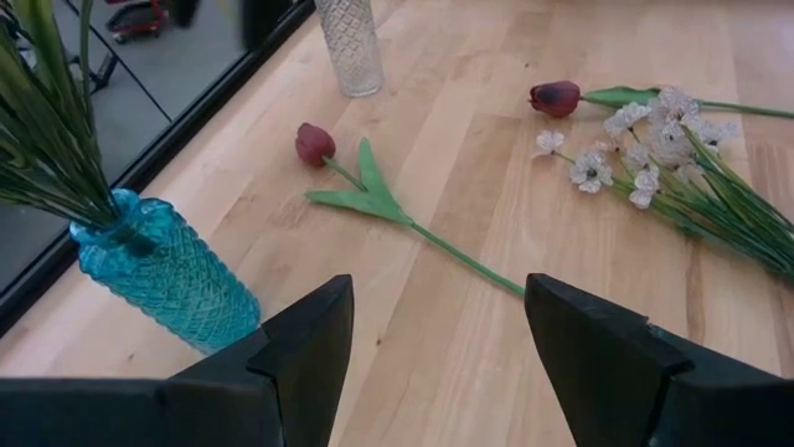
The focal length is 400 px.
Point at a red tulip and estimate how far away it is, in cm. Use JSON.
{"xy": [555, 97], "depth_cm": 37.1}
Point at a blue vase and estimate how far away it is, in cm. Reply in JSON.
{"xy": [147, 258], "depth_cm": 20.4}
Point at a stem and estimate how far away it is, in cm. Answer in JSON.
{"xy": [489, 273], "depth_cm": 29.6}
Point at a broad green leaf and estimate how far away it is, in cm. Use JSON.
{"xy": [611, 94], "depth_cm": 36.9}
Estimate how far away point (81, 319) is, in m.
0.322
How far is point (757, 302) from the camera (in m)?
0.259
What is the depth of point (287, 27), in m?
0.565
